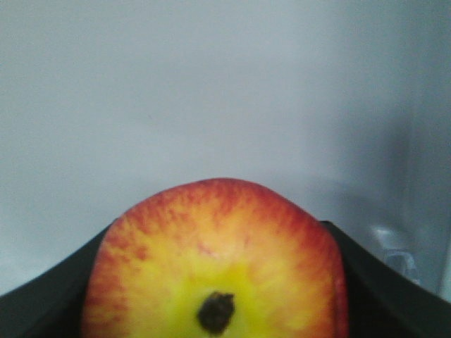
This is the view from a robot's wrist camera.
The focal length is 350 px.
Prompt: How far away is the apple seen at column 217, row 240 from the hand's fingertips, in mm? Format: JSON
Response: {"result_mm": 43}

